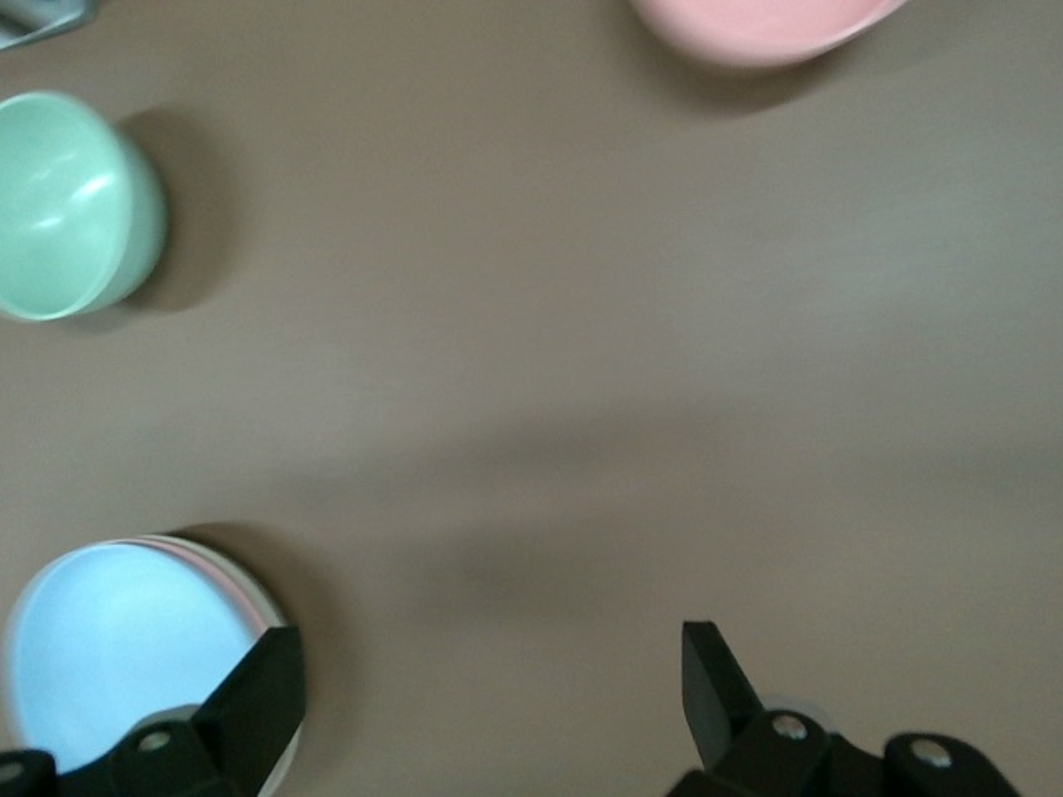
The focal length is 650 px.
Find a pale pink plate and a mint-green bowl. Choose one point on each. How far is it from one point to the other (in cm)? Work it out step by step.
Pale pink plate: pixel (721, 32), depth ≈ 31.0 cm
Mint-green bowl: pixel (83, 206), depth ≈ 40.7 cm
Offset in the image plane ≈ 38.3 cm
Depth offset = 40.7 - 31.0 = 9.7 cm
Straight-line distance = √(offset in the image plane² + depth offset²) = √(38.3² + 9.7²) = 39.5 cm
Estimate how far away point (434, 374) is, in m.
0.388
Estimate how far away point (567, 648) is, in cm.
38.0
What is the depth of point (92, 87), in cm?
43.1
